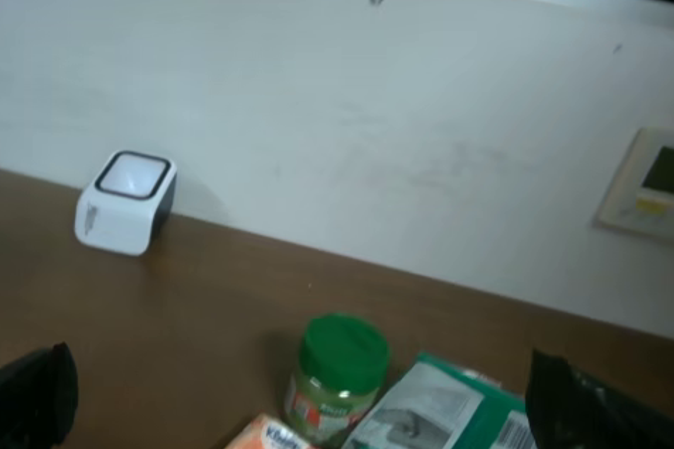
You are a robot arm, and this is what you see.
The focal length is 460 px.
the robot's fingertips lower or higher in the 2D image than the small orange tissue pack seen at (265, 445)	higher
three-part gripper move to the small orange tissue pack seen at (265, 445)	left: 0.8 inches, down: 8.2 inches, forward: 5.8 inches
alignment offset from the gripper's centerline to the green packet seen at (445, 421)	right: 4.3 inches, down: 8.1 inches
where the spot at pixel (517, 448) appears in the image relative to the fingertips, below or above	below
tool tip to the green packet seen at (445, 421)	11.2 inches
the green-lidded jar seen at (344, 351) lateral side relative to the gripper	right
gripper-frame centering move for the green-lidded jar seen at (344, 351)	right: 1.5 inches, down: 6.3 inches
